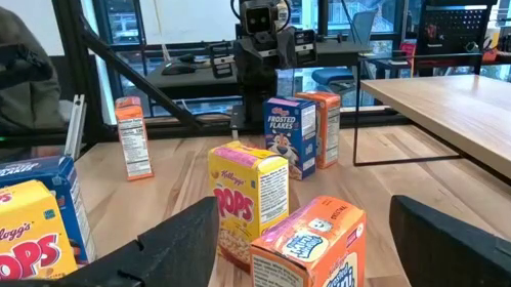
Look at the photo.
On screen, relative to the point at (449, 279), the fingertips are higher.
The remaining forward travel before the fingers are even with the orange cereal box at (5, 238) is 10.5 cm.
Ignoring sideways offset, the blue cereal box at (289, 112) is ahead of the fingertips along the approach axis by 39.3 cm.
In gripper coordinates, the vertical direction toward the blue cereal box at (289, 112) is down.
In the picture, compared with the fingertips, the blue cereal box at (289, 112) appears higher.
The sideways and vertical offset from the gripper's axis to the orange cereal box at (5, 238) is 20.8 cm to the left and 8.6 cm down.
